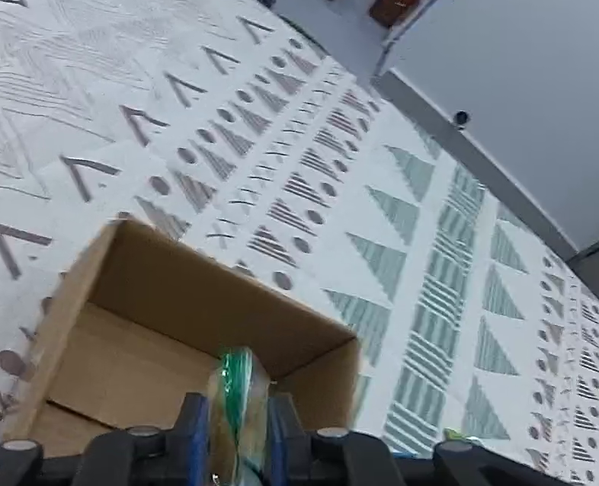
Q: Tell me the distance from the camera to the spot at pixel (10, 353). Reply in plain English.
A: About 0.292 metres.
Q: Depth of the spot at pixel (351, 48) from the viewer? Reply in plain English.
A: I'd say 1.683 metres.
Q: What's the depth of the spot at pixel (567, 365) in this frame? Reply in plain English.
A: 0.633 metres.
